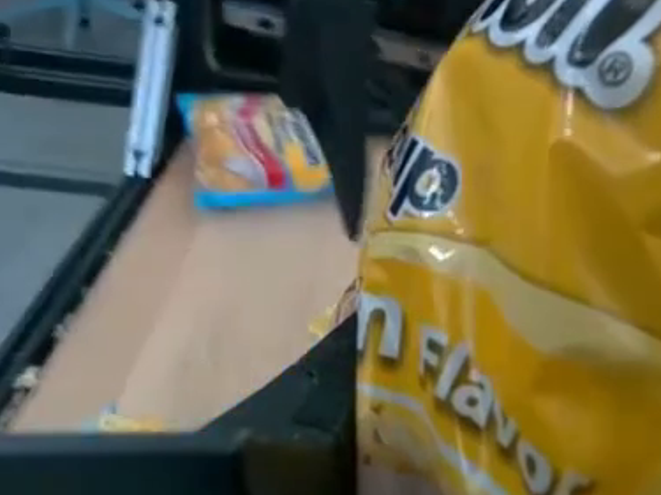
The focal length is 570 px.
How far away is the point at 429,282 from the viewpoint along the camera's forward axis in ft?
0.221

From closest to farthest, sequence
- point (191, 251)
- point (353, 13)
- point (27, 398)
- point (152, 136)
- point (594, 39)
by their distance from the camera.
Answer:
point (594, 39), point (353, 13), point (27, 398), point (191, 251), point (152, 136)

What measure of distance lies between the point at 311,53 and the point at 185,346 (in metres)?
0.225

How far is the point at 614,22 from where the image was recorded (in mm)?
55

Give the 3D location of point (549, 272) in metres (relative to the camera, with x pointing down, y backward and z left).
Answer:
(0.003, -0.058, -0.023)

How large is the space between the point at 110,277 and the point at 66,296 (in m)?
0.030

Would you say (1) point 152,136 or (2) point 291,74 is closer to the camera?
(2) point 291,74

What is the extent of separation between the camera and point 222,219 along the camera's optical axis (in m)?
0.461

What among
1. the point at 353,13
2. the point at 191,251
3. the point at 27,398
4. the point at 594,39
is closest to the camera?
the point at 594,39

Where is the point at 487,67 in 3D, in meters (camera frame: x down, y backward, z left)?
(-0.022, -0.067, -0.019)

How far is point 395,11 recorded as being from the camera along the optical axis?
0.212 metres

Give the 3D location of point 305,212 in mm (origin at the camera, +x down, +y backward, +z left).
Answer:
(-29, -472, 18)

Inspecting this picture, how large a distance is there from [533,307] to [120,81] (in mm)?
588

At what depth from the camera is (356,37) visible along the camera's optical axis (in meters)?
0.191

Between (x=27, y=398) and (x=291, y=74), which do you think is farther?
(x=27, y=398)

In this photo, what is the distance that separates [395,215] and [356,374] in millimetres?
21

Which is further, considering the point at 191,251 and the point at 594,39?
the point at 191,251

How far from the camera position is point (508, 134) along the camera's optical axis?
62 millimetres

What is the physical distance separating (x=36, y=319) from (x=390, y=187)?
1.163ft

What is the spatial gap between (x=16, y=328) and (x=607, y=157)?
15.08 inches

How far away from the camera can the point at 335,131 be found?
19.4 cm

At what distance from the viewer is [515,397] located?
2.36 inches

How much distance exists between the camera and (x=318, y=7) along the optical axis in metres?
0.189
